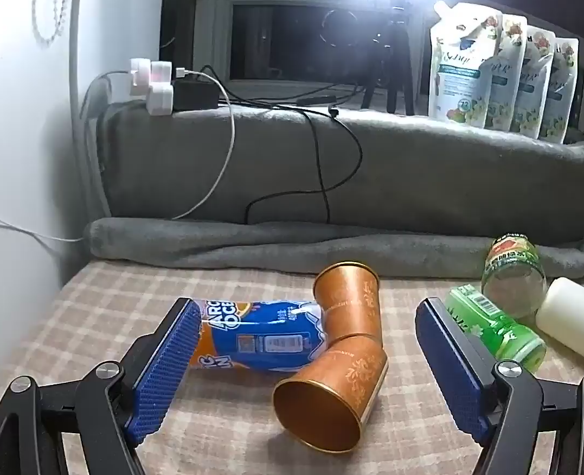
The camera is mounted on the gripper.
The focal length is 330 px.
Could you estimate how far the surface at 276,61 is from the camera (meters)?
about 1.049 meters
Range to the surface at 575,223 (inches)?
about 16.4 inches
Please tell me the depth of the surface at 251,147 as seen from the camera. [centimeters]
about 40.5 centimeters
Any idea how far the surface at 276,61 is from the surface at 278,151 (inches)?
about 32.2 inches
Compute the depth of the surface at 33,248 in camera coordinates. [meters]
about 0.346 meters
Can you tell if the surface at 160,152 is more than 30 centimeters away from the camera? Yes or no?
yes
